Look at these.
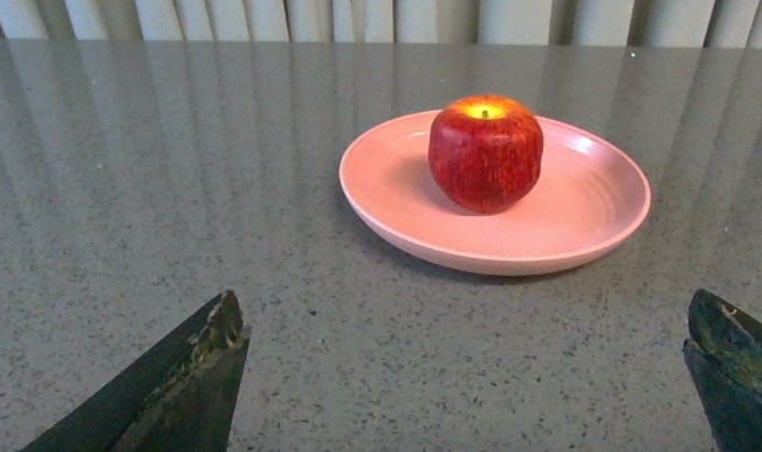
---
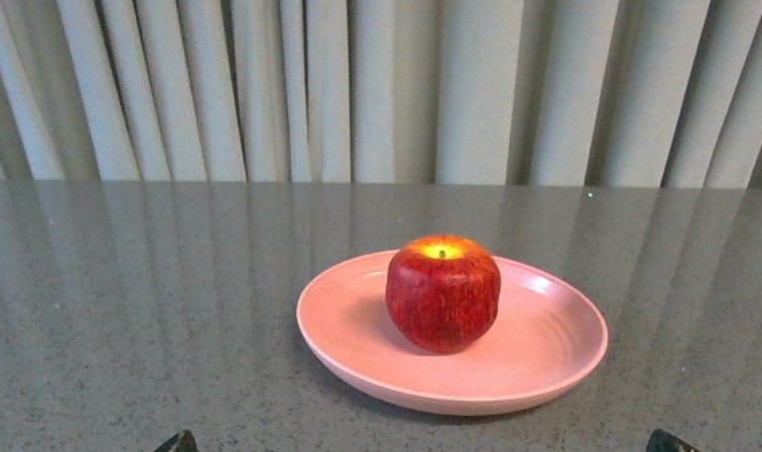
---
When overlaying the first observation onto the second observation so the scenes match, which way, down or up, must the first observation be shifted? down
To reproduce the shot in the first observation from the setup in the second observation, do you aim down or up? down
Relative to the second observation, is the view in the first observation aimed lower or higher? lower
